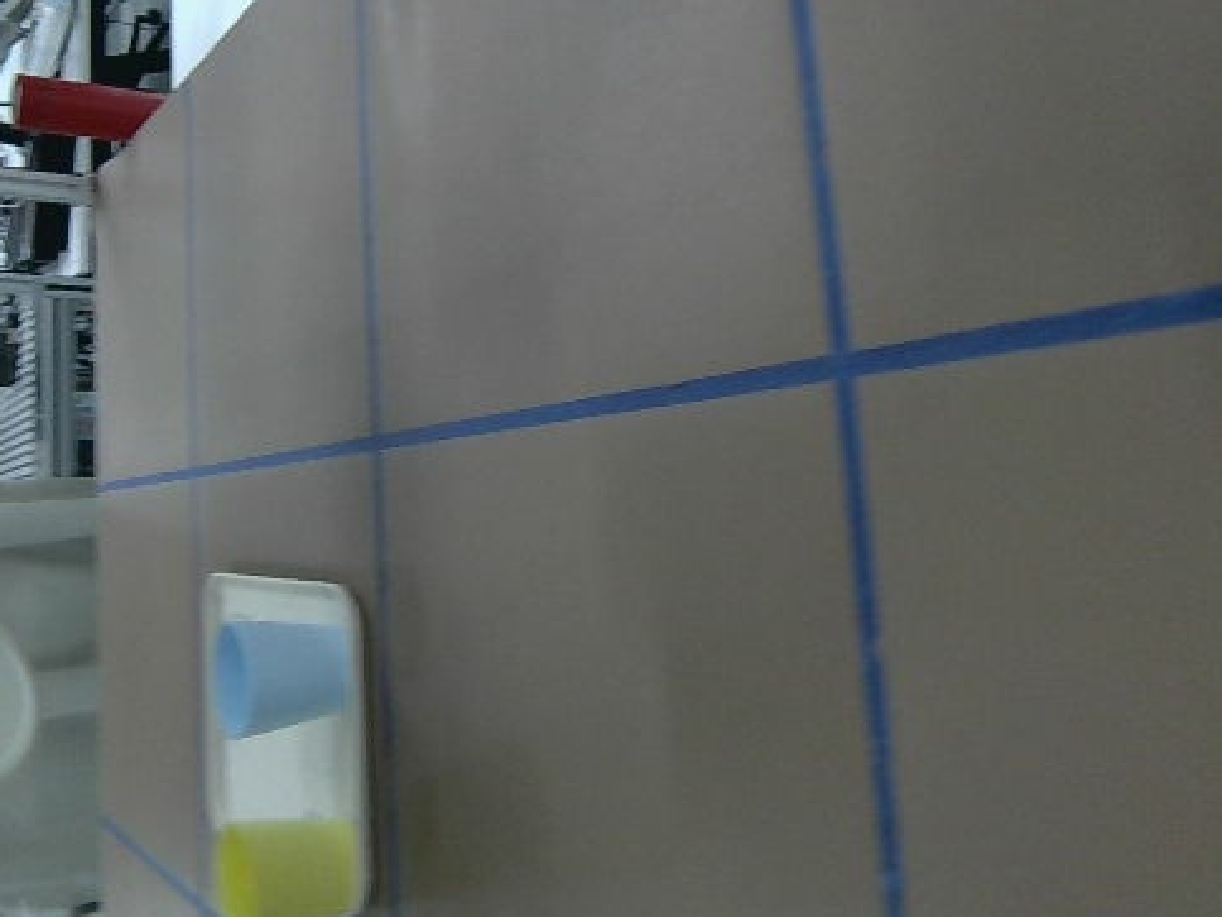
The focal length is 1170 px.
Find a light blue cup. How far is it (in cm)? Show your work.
Location: (278, 673)
Endpoints: (215, 679), (349, 679)
Size in the image = 349 − 215 = 134 px
True size ≈ 9.4 cm
Distance from the camera = focal length × true size / size in the image = 1170 × 9.4 / 134 = 82.1 cm
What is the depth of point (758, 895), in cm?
46.5
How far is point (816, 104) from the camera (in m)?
0.45
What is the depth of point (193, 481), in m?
1.13
